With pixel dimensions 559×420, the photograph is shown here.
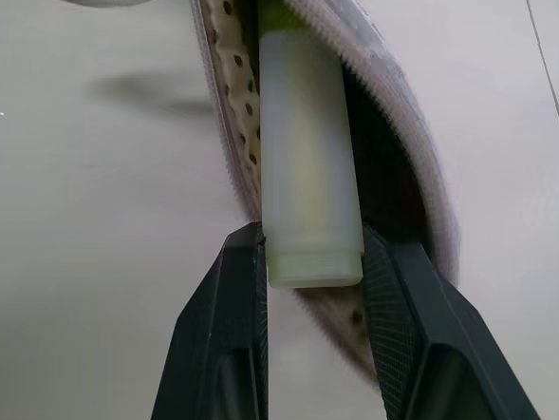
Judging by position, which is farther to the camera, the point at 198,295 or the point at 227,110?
the point at 227,110

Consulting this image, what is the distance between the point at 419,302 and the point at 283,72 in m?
0.065

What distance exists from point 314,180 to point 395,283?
0.105 ft

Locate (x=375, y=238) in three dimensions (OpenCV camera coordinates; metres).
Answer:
(0.020, 0.006, 0.081)

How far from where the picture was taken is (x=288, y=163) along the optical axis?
0.298 feet

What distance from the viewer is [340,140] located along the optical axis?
9.4 centimetres

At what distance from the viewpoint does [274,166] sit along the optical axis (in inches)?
3.62

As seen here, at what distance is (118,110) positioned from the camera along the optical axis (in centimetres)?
13.5

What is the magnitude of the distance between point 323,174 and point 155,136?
7.6cm

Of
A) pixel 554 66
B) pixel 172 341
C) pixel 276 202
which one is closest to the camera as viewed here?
pixel 172 341

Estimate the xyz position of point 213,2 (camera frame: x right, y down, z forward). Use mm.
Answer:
(-17, -54, 97)

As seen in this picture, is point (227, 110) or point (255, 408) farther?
point (227, 110)

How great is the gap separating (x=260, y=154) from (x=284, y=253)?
33 mm

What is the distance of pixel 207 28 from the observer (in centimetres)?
9.9

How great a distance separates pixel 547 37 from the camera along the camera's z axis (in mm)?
264

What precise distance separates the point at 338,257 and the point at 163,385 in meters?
0.044

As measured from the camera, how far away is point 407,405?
0.064 m

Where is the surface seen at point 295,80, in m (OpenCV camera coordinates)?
(0.004, -0.033, 0.095)

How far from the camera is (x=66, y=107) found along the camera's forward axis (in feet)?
0.425

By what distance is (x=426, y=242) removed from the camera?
0.085m

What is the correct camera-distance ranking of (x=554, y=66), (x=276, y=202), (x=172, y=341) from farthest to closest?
(x=554, y=66), (x=276, y=202), (x=172, y=341)

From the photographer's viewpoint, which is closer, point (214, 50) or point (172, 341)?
point (172, 341)
